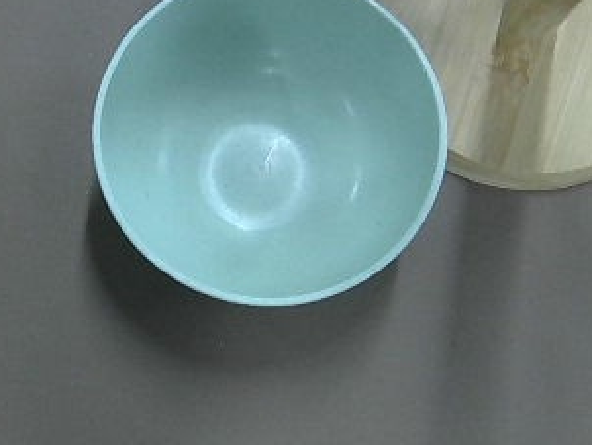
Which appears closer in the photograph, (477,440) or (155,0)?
(477,440)

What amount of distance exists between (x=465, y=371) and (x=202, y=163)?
0.469 feet

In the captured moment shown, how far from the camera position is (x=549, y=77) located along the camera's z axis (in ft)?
1.36

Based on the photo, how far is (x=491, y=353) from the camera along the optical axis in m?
0.40

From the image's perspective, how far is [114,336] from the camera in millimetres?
385

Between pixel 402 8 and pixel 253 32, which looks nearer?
pixel 253 32

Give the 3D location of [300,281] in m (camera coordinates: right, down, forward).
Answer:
(0.002, 0.023, 0.360)

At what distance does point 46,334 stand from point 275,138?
13.2 cm

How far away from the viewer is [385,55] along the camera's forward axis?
0.37 m

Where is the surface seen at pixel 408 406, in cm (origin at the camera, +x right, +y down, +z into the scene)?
(4.7, 7.8, 39.1)

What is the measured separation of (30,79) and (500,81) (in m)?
0.21

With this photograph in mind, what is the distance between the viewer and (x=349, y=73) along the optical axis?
38.5 cm

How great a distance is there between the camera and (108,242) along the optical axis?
393 millimetres

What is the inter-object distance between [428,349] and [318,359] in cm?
4.7

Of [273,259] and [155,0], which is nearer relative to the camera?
[273,259]

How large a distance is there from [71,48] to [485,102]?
0.608 feet

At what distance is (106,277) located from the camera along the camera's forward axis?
39.0 centimetres

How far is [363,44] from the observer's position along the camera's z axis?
0.38 metres

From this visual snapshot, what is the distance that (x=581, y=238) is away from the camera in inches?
16.28

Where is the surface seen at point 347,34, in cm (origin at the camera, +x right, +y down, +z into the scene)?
(2.0, -7.6, 37.7)

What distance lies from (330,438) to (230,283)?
8.3 centimetres
